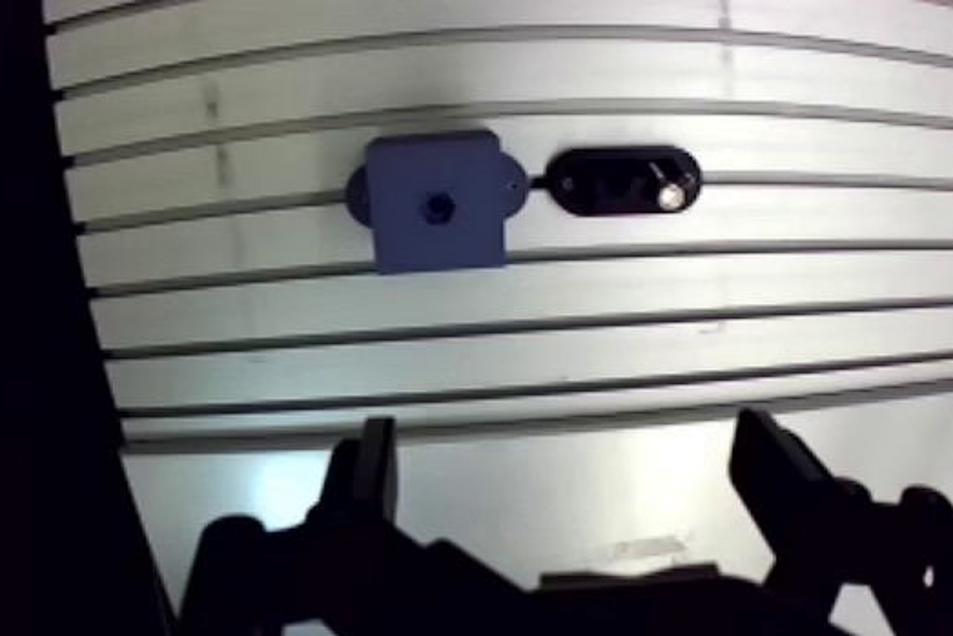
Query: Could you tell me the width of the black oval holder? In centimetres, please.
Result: Around 4.4 centimeters.
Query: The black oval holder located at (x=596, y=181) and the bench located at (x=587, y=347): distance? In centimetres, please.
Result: Around 12.1 centimeters.
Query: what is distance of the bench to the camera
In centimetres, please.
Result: Around 49.4 centimeters.
